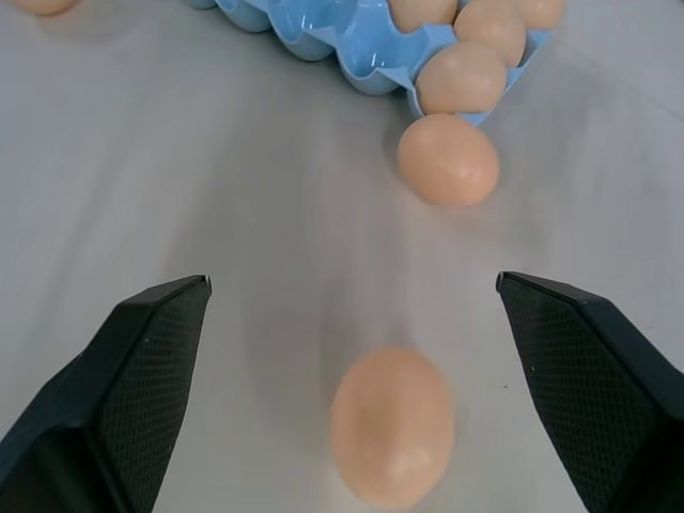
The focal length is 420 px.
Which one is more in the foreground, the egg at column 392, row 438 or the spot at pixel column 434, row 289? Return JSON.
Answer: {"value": "egg at column 392, row 438"}
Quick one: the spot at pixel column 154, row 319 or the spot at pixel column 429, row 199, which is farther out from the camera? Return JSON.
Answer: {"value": "spot at pixel column 429, row 199"}
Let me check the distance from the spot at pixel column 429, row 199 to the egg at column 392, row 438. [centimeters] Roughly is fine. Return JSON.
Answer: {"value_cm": 12}
